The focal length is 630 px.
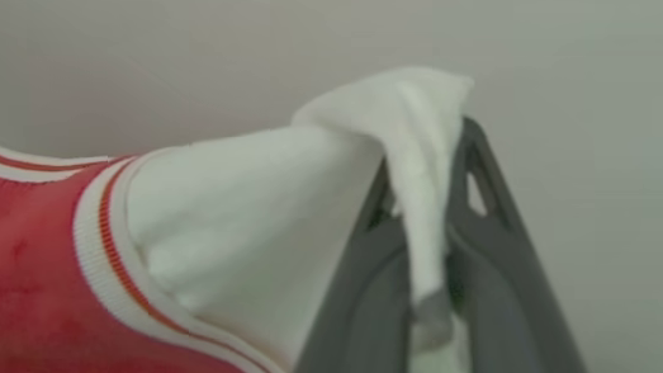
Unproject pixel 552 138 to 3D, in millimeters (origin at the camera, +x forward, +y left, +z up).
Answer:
(315, -116, 25)

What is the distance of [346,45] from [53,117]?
0.692ft

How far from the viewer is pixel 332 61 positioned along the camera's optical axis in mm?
327

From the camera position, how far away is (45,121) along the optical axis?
16.70 inches

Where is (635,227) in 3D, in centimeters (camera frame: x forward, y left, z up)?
(33.3, -17.1, -2.4)

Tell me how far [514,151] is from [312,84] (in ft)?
0.38

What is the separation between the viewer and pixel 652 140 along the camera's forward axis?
0.974 feet

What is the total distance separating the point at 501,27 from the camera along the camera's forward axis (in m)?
0.28

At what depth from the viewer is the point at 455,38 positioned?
0.30 m

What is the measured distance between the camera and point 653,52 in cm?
26.9

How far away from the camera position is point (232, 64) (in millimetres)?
349

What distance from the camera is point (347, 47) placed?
1.047 ft

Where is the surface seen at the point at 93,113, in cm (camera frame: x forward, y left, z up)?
(40.6, 14.6, 4.7)

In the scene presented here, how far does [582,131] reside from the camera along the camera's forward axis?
0.31 metres
